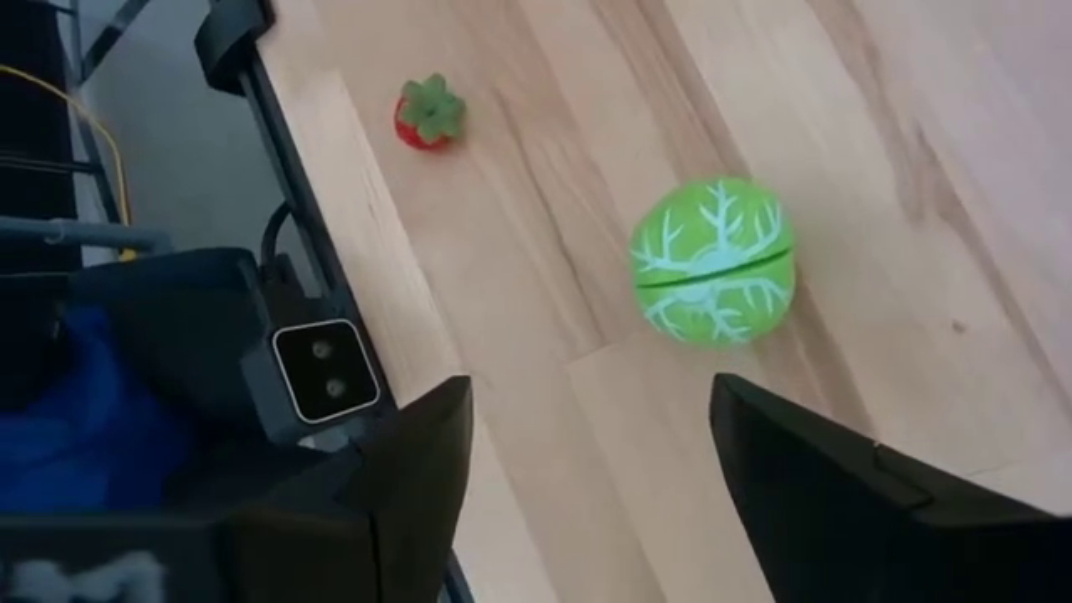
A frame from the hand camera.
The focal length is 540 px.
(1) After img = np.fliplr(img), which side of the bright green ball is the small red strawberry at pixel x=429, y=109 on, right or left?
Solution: right
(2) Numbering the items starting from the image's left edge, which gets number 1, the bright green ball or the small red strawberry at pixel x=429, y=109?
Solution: the small red strawberry
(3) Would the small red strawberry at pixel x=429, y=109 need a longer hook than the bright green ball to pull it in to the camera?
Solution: yes
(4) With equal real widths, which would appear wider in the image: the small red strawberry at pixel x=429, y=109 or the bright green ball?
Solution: the bright green ball
